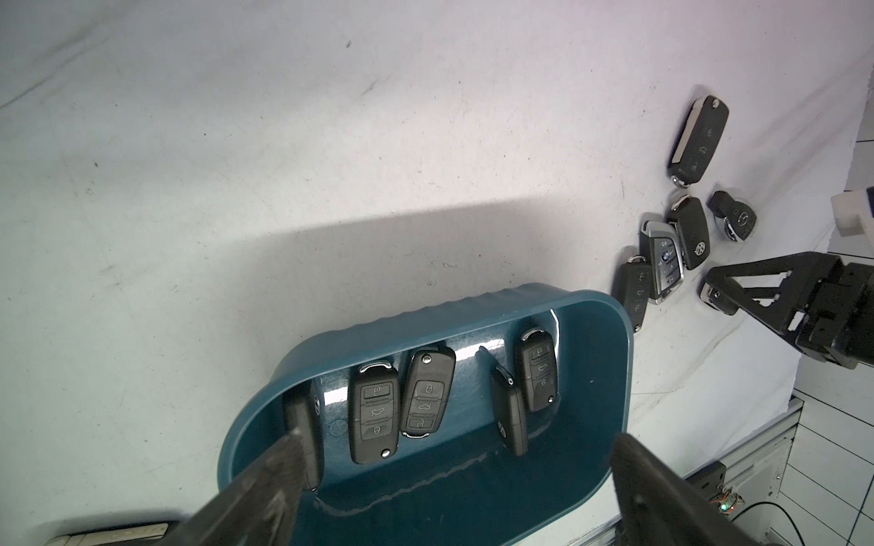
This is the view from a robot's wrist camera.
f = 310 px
Q: which way from the jaws is the car key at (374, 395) in the image, right or left?
a) right
b) left
A: b
Q: In which vertical direction, as seen in the image, should the gripper move to get farther from the shallow dark teal plastic tub at (450, 492)?
a) up
b) down
A: a
Q: Compared with the car key, is the shallow dark teal plastic tub at (450, 492) down or up in the picture?
a) down
b) up
A: a
